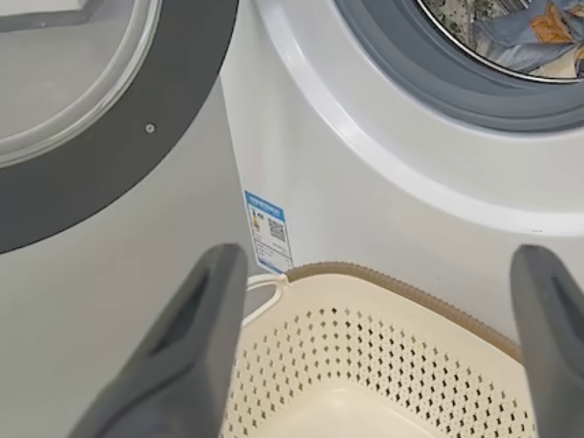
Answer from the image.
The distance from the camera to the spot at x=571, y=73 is 54.9 cm.
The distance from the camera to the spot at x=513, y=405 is 51.5 cm.
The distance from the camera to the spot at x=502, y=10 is 61.6 cm.
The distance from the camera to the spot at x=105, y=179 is 53.9 cm.
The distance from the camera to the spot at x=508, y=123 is 46.9 cm.
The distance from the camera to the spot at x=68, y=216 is 53.8 cm.
